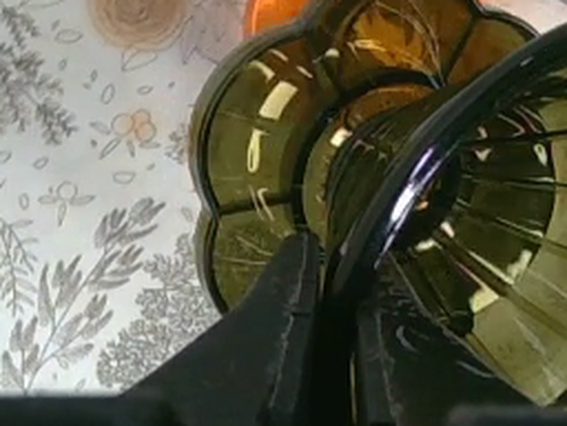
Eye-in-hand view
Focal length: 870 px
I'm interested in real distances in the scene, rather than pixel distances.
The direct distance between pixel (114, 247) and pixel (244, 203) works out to 22.4 cm.
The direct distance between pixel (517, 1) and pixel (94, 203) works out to 20.4 cm.
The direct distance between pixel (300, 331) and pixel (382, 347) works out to 1.2 cm.
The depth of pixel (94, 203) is 37.5 cm.
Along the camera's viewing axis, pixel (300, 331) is 10.2 cm out.
